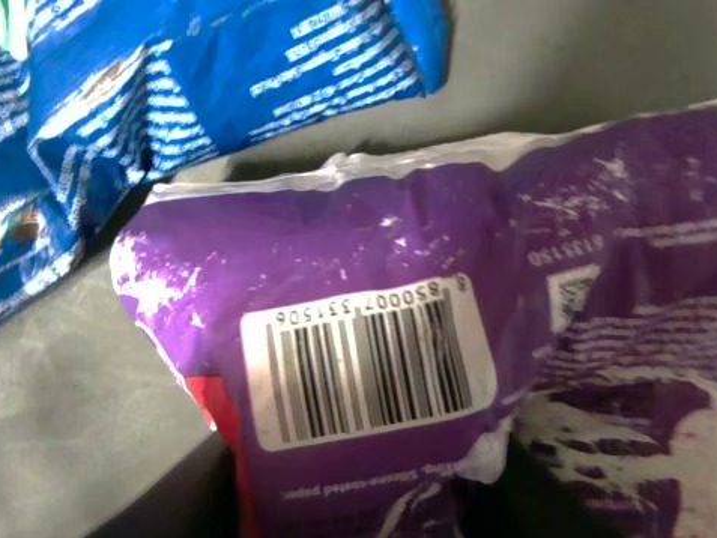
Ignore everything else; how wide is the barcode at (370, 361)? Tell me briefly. 1.8 cm, roughly.
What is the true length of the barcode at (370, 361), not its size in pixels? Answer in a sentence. It's 3.2 cm long.
